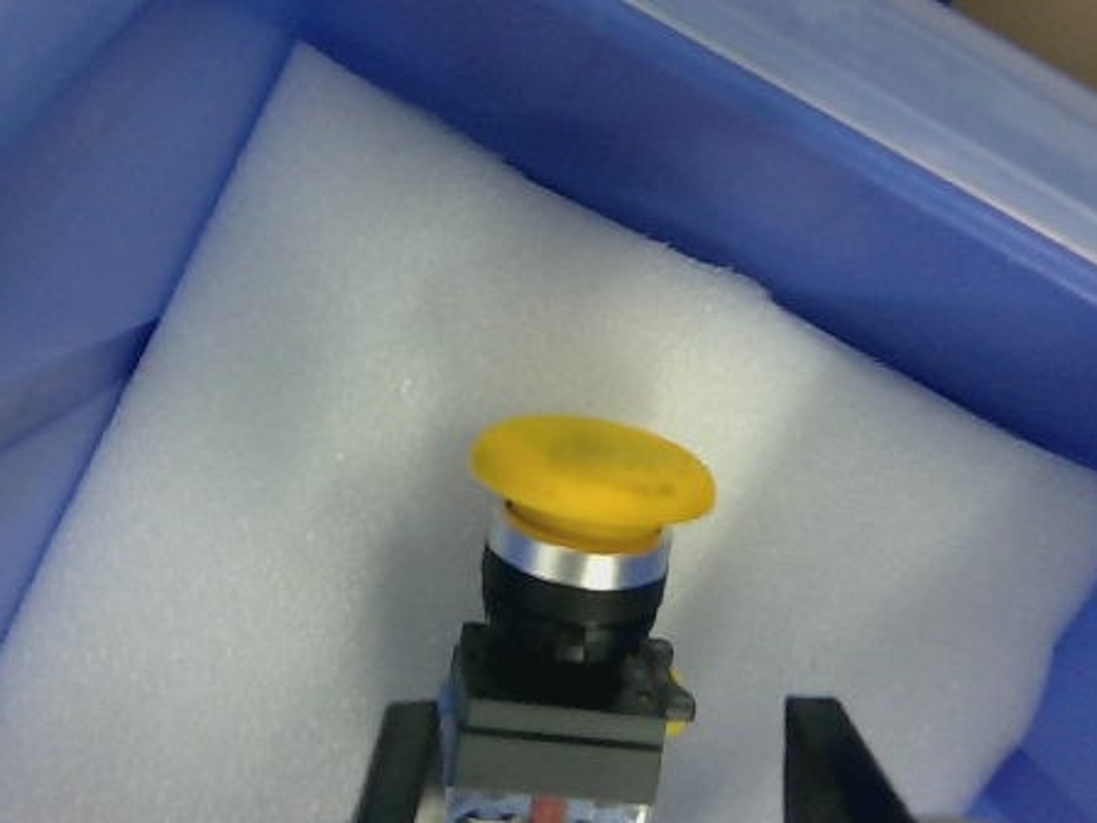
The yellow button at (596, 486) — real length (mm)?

37 mm.

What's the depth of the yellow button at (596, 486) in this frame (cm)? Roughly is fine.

17 cm.

